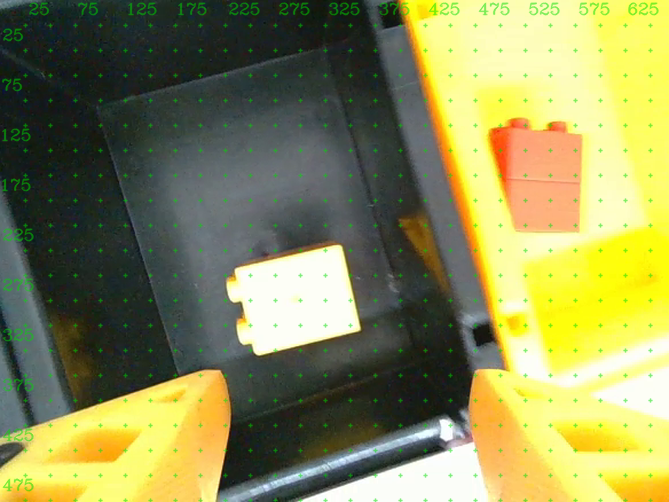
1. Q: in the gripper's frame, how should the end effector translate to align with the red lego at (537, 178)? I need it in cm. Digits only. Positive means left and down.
[-7, -2]
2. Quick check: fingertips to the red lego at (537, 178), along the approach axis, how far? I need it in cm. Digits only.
9
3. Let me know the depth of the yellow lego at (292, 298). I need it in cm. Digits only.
16
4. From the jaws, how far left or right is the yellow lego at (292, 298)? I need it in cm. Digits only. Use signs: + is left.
2
